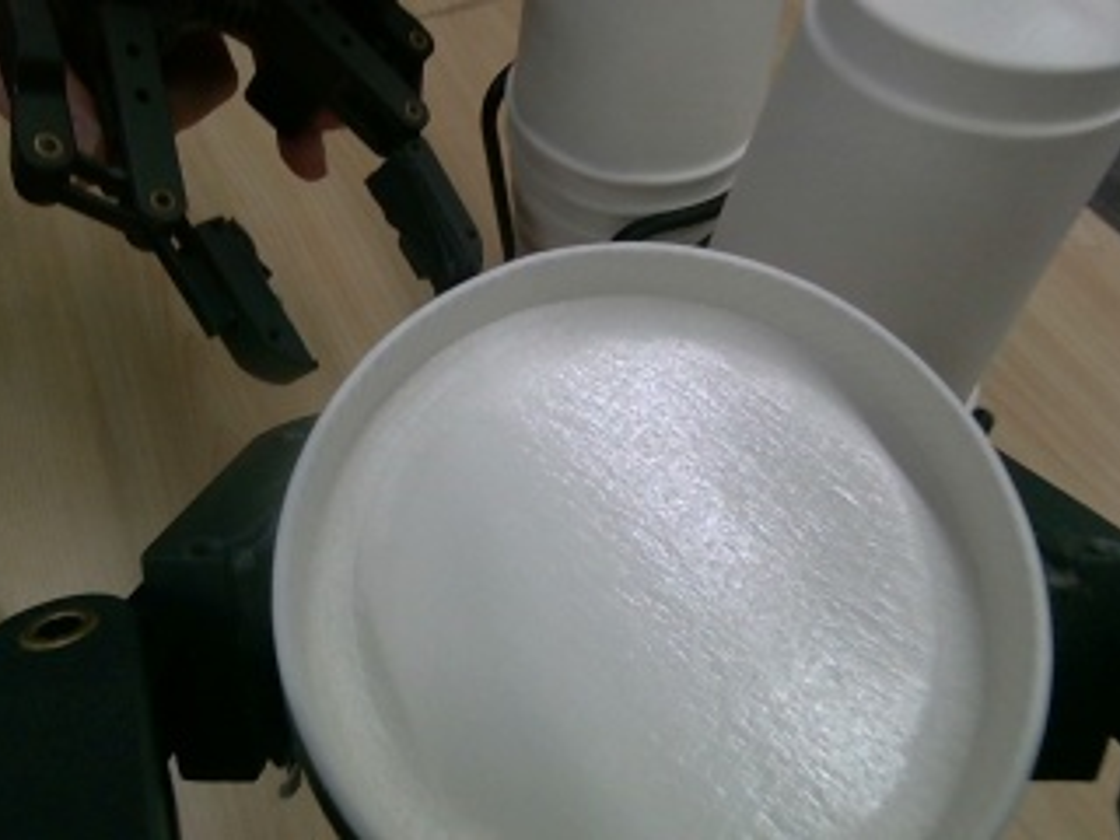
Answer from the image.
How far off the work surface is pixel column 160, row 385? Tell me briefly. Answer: Its height is 0 mm.
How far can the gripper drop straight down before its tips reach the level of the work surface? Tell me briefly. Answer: I'd estimate 205 mm.
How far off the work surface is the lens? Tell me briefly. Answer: The camera is at 307 mm.
